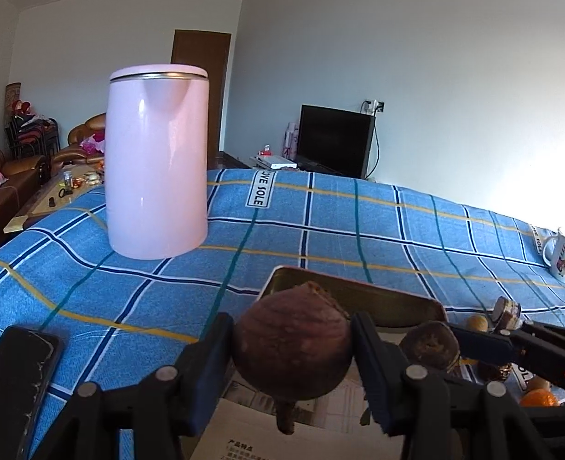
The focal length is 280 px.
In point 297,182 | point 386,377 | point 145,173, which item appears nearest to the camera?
point 386,377

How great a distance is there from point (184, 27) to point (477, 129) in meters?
4.032

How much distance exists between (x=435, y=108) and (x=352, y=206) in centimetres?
129.2

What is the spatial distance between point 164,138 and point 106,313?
0.178m

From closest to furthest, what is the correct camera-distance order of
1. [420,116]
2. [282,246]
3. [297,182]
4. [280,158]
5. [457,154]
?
[282,246]
[297,182]
[457,154]
[420,116]
[280,158]

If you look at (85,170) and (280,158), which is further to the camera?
(280,158)

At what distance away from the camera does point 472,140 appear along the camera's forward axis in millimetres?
1133

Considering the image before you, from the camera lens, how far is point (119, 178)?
264mm

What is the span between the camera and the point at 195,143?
0.296 meters

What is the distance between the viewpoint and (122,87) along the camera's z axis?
8.89 inches

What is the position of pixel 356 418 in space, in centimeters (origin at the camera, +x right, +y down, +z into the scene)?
(4.8, 12.4, 15.1)

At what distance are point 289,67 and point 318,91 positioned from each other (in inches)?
24.54

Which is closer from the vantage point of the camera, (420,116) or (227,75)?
(420,116)

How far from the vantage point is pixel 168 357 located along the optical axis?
6.96 inches

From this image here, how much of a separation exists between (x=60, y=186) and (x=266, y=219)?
163.9 centimetres

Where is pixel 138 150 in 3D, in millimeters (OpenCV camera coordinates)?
(-147, -82, 254)

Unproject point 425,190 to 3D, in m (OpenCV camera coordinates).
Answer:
(0.807, -0.235, 1.438)

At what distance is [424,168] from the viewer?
1.429m

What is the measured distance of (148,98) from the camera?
0.233m

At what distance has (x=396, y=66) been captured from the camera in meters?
1.451

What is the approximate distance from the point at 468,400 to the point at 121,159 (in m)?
0.324

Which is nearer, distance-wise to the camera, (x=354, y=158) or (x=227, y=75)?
(x=354, y=158)

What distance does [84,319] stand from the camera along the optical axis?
0.641 feet
